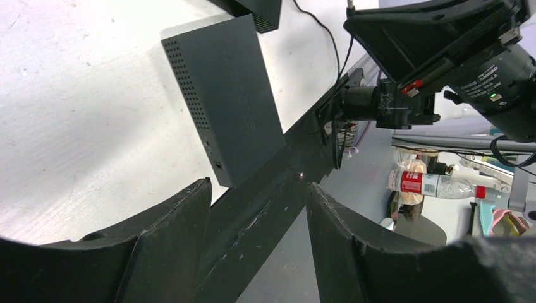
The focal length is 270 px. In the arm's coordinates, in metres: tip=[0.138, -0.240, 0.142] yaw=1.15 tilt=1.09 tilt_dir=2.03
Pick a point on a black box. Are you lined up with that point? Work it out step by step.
Black box: at (215, 55)
Where the gripper would land if it went straight down: (138, 160)
Offset right in the image ≈ 0.064 m
Offset up in the image ≈ 0.094 m
Image right, in the arm's axes = (cos(yaw), sin(yaw)) = (cos(1.15), sin(1.15)) = (0.408, 0.913)
Image up, in the arm's axes = (-sin(yaw), cos(yaw)) = (-0.913, 0.408)
Move = offset right × image right + offset up × image up = 0.064 × (0.408, 0.913) + 0.094 × (-0.913, 0.408) = (-0.060, 0.097) m
Goal = tip + move = (0.138, -0.240) + (-0.060, 0.097) = (0.078, -0.143) m
Length of the move = √((-0.060)² + 0.097²) = 0.114 m
Lined up (within 0.02 m)? 0.114 ≥ 0.02, so no
